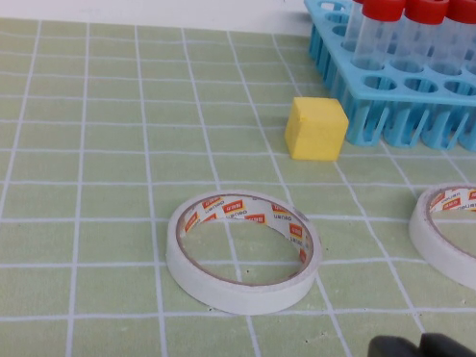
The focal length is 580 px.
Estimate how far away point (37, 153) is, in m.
0.466
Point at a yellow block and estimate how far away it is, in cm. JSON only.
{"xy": [317, 124], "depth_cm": 47.7}
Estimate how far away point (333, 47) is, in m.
0.547
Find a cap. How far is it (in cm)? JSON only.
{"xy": [426, 7], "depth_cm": 46.6}
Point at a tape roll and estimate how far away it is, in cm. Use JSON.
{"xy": [230, 295], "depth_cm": 34.6}
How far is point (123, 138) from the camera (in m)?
0.499
